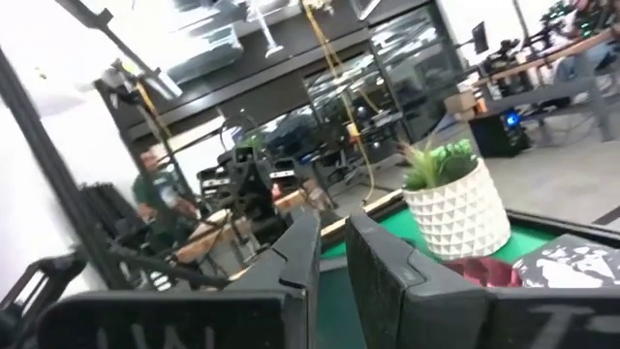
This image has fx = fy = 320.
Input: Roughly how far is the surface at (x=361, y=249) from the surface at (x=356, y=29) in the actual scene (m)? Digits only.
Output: 5.16
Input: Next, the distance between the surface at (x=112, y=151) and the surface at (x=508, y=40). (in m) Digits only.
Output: 4.58
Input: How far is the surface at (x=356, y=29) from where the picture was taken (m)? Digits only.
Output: 4.72
